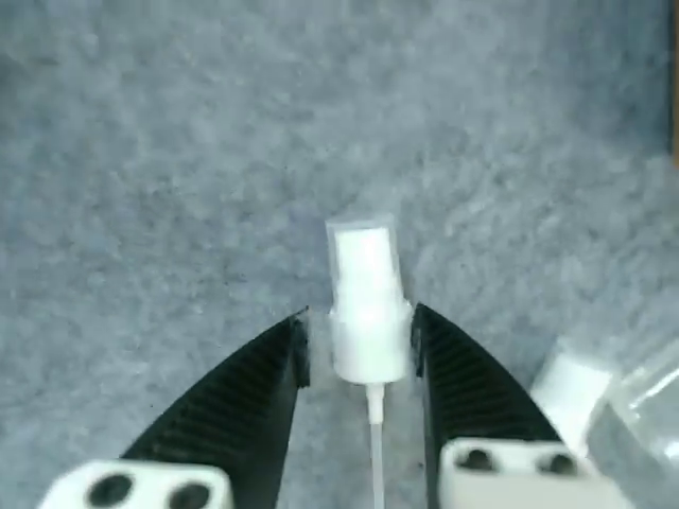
Looking at this photo, is point x=236, y=381 or point x=538, y=214 farther from where the picture was taken? point x=538, y=214
So how far away from us is point x=535, y=294 in this picture in m? 0.134
How far is point x=315, y=240 from where the picture was taken in m? 0.133
Distance between point x=516, y=164 and point x=236, y=381 please
Give it in m. 0.086
Taking depth into account, what's the distance between point x=538, y=214 and point x=299, y=217 in m? 0.063
does the camera sit more than 0.06 meters from point x=516, y=164
True or false? true
